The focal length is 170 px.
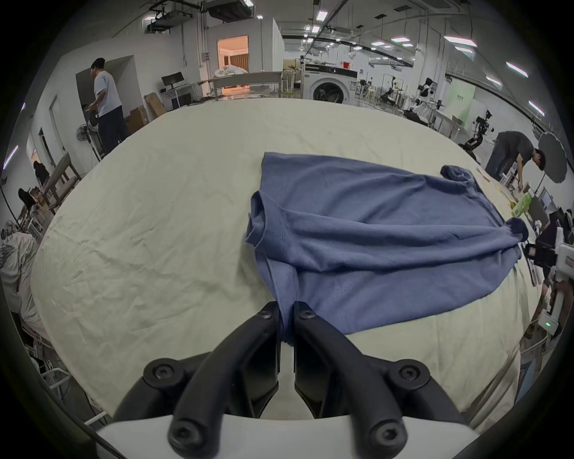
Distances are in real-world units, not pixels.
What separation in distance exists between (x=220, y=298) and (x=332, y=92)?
2.171m

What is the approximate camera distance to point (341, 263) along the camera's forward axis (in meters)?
0.165

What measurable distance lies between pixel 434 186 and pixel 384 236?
0.732ft

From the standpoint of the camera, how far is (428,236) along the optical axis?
0.182 meters

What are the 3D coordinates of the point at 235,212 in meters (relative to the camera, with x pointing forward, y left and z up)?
(0.198, 0.063, 0.021)

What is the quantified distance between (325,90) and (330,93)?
2.89 inches

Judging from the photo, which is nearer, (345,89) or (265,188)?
(265,188)

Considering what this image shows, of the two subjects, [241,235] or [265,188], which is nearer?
[241,235]

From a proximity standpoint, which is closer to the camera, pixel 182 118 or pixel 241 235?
pixel 241 235

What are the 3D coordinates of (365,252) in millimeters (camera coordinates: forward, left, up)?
(175, -87, -25)

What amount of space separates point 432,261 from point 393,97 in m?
9.056

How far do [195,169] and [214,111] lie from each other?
495mm

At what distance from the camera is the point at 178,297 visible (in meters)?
0.131

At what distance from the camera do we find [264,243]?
157 mm

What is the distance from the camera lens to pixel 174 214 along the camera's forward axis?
0.192 metres

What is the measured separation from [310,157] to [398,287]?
22.9cm

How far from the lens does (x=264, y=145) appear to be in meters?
0.310

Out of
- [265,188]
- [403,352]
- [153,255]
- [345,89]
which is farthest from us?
[345,89]

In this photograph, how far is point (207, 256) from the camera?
0.160 meters

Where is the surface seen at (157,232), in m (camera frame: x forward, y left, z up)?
(0.174, 0.165, -0.003)

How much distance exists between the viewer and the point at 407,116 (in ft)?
10.029

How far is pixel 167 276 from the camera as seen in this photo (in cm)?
14.2

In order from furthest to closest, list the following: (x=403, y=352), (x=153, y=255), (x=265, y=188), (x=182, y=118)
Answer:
(x=182, y=118), (x=265, y=188), (x=153, y=255), (x=403, y=352)
